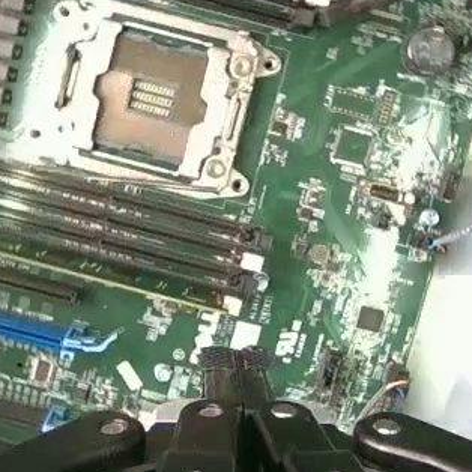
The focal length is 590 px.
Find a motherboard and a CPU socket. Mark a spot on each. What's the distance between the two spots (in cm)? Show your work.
Motherboard: at (111, 145), depth ≈ 26.3 cm
CPU socket: at (142, 89), depth ≈ 26.1 cm
Offset across the image ≈ 2.8 cm
Depth offset = 26.3 - 26.1 = 0.2 cm
Distance = sqrt(offset across the image^2 + depth offset^2) = sqrt(2.8^2 + 0.2^2) = 2.8 cm
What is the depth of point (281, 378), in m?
0.27
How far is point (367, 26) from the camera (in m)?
0.26
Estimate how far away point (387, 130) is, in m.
0.26
